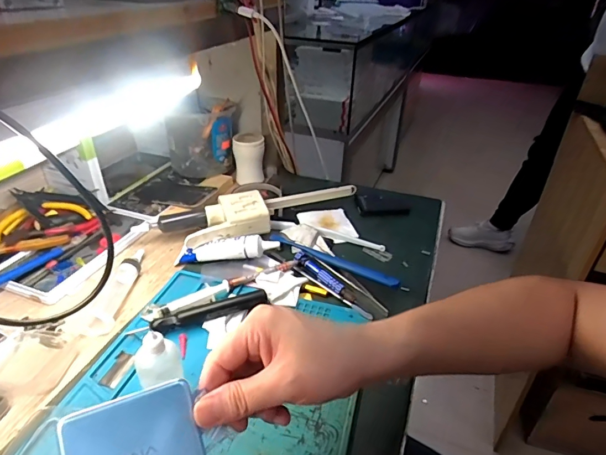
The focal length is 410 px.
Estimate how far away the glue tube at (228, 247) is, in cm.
53.6
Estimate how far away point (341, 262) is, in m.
0.521
